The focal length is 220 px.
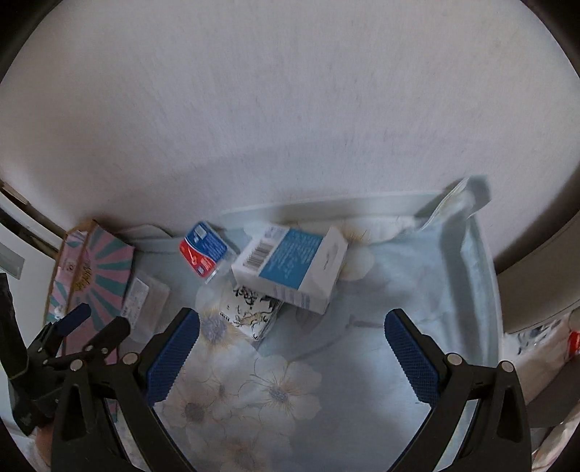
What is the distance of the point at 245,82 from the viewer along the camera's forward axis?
0.11m

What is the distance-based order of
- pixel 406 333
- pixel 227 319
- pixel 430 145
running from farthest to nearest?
1. pixel 227 319
2. pixel 430 145
3. pixel 406 333

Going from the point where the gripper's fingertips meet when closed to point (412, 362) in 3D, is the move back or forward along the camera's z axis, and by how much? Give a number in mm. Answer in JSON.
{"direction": "back", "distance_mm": 56}

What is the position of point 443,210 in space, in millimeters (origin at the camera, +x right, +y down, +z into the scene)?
(139, -28, 171)

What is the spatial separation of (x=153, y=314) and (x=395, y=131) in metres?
0.31

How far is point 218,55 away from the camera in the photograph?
0.09 meters

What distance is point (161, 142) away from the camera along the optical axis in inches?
5.70

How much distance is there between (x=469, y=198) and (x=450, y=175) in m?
0.03

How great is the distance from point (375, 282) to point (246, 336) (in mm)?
127

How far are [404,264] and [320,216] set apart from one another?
9.3cm

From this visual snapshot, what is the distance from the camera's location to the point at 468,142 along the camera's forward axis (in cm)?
11.7

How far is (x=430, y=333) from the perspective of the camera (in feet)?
0.50

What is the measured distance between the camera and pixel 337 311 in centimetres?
18.4

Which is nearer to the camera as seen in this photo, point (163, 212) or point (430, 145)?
point (430, 145)

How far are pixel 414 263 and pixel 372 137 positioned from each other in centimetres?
11.8

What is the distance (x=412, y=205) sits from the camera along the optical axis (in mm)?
185

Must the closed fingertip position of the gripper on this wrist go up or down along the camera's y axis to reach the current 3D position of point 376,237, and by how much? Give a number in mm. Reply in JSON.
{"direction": "up", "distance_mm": 40}

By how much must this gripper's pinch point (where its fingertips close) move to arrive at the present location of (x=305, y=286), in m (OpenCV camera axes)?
(0.009, -0.003, 0.036)

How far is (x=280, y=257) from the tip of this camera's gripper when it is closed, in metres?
0.06

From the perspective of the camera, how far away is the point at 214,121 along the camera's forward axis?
0.13m

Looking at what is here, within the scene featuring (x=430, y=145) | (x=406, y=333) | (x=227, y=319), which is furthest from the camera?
(x=227, y=319)

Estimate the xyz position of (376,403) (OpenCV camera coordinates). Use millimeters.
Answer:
(71, 136, 141)

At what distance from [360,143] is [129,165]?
0.680 ft

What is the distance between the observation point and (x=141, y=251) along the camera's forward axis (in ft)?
0.97

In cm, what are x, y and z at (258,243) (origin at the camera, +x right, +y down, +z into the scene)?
(-3.0, 0.2, 19.6)

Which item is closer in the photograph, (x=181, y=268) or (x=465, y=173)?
(x=465, y=173)

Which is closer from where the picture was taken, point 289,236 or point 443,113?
point 443,113
